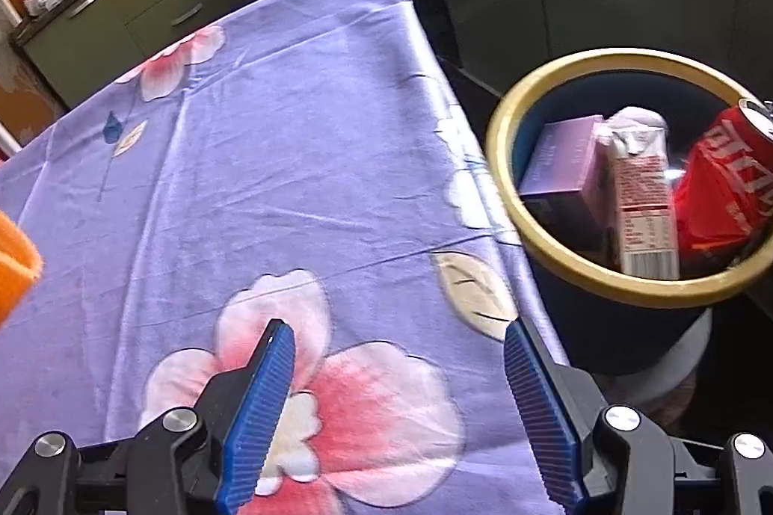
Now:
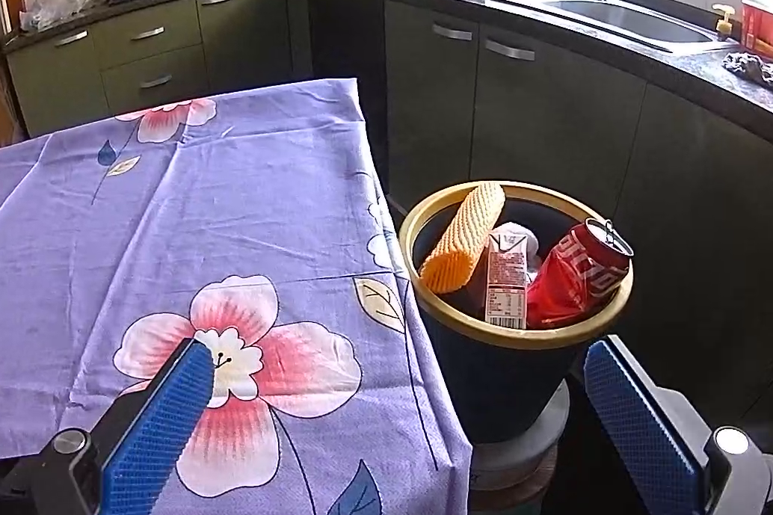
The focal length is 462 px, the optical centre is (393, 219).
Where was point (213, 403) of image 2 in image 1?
[264, 486]
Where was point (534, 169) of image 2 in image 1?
[628, 16]
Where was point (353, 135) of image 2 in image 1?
[399, 23]
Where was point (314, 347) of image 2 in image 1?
[389, 386]
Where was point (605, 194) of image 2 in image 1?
[714, 43]
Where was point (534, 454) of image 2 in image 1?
[675, 383]
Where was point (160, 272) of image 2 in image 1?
[176, 286]
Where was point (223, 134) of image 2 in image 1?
[236, 64]
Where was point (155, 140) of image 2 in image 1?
[160, 95]
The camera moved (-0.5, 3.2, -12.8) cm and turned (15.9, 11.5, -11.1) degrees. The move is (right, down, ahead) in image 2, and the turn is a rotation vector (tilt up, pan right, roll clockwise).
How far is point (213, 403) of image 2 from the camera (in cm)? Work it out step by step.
Match in image 1: (264, 486)
Lens distortion: too large to triangulate
Depth ≈ 24.6 cm
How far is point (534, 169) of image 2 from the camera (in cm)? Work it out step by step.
Match in image 1: (628, 16)
Lens distortion: too large to triangulate
Depth ≈ 88.8 cm
